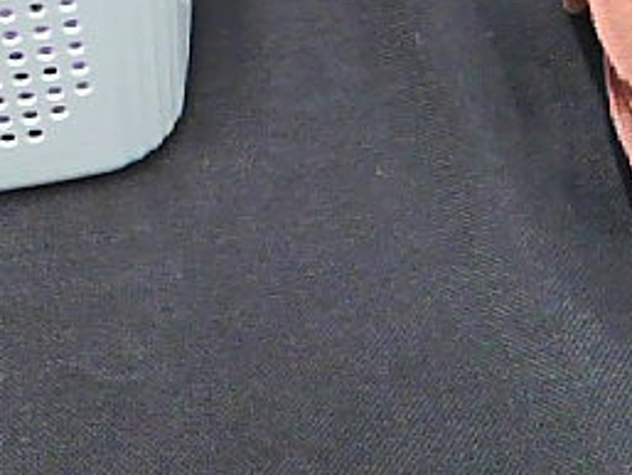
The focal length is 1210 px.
The range offset of point <264, 227> beyond point <33, 20> is 6.4 centimetres.
The distance separating point <284, 316> and point <6, 454> is roughly 10.3 centimetres.
In the real scene, point <92, 296> and point <419, 294> are separated by 11.2 centimetres, point to point.
Along the camera's viewing axis, point <92, 296> is 41.9 centimetres out.
The range from the camera to point <419, 294> is 42.2 centimetres.
From where the picture was taken, point <6, 454> is about 38.3 centimetres away.
Along the camera's viewing axis, point <347, 146> is 46.1 centimetres out.
